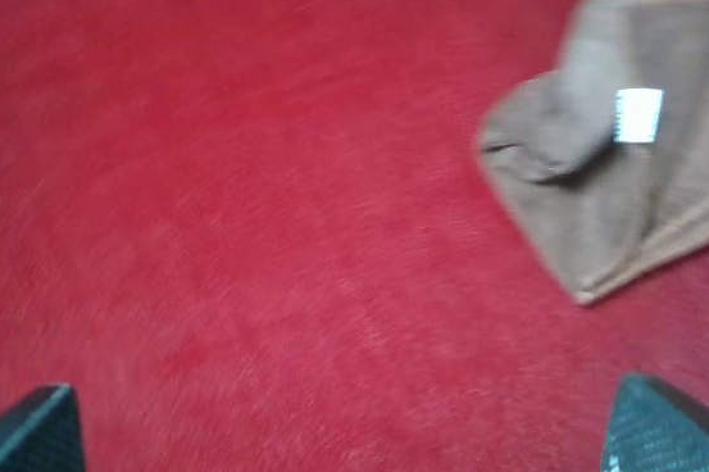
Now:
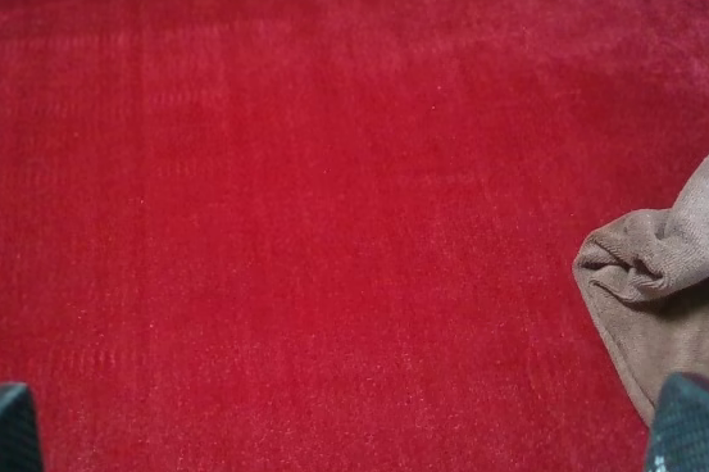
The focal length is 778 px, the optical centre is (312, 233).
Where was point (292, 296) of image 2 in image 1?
[221, 249]
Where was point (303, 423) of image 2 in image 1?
[263, 370]
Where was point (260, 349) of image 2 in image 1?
[205, 310]
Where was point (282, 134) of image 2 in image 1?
[161, 73]
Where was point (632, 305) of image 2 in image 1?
[537, 183]
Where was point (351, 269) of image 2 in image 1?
[270, 207]
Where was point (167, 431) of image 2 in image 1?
[140, 412]
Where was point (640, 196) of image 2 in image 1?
[526, 59]
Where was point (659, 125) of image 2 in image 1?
out of view
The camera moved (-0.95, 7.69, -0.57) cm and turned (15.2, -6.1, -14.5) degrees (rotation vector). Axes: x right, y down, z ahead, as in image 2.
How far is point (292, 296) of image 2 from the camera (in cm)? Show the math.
Same point in image 1: (221, 249)
Lens distortion: small
With the camera's turn undone = (221, 249) rotated by (-15.2, 6.1, 14.5) degrees = (274, 445)
Disparity in y = 445 - 296 = 149 px
Pixels from centre = 445 - 233 = 212 px
Depth = (focal length * move down - pixels from centre * move ahead) / disparity = (778 * 7.69 - 212 * (-0.57)) / 149 = (5982.82 - (-120.84)) / 149 = 6103.66 / 149 = 41.0 cm
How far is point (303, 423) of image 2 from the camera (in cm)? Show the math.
Same point in image 1: (263, 370)
Lens distortion: small
With the camera's turn undone = (263, 370) rotated by (-15.2, 6.1, 14.5) degrees = (282, 588)
Disparity in y = 588 - 423 = 165 px
Pixels from centre = 588 - 233 = 355 px
Depth = (focal length * move down - pixels from centre * move ahead) / disparity = (778 * 7.69 - 355 * (-0.57)) / 165 = (5982.82 - (-202.35)) / 165 = 6185.17 / 165 = 37.5 cm
